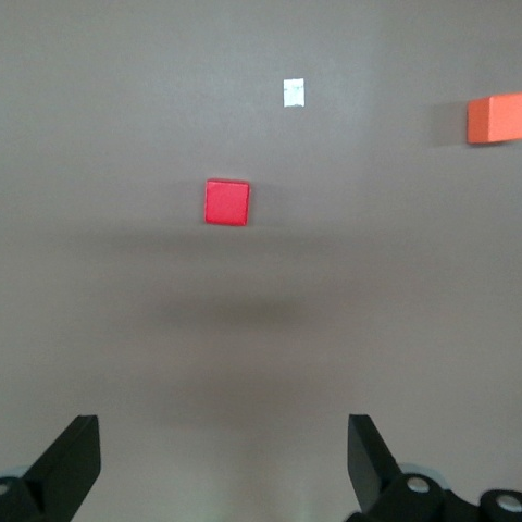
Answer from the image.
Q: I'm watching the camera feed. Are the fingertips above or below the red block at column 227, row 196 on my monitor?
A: below
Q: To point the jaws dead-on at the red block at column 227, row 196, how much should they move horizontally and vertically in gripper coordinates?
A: left: 1.7 cm, up: 11.3 cm
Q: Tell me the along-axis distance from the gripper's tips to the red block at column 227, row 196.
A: 32.6 cm
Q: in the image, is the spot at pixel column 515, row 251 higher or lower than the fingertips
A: higher
